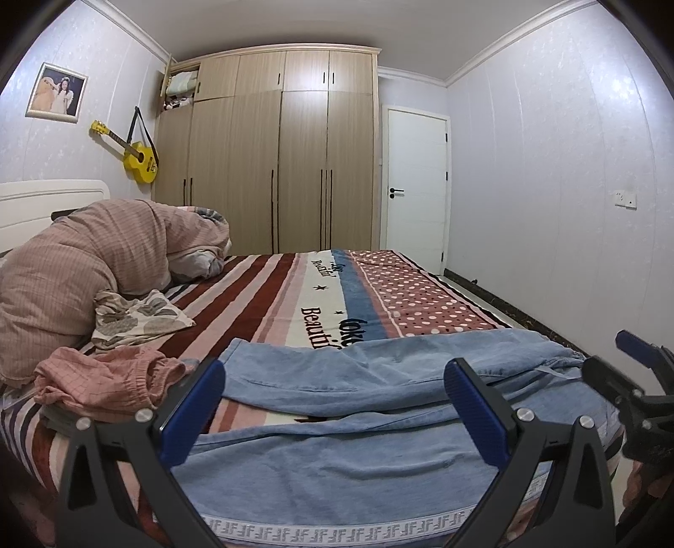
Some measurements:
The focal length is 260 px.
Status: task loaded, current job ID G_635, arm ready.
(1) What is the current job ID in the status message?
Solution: G_635
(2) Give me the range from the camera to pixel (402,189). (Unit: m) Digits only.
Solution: 2.72
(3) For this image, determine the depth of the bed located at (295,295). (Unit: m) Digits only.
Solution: 0.81
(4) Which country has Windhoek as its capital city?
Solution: Windhoek is the capital of Namibia.
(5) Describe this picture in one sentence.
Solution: A bedroom is seen past dark gripper jaws, with clothes and a bunched-up quilt on a patterned bed, a tall wooden wardrobe, a white door, and a framed picture and small guitar on the wall.
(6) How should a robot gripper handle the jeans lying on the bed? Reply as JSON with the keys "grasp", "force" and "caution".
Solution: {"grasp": "pinch a fold of the fabric near the waistband or a hem", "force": "gentle but firm", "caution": "lift slowly so the bedding underneath is not picked up too"}
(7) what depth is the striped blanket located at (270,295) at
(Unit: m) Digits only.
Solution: 0.81
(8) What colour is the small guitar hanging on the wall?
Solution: Yellow
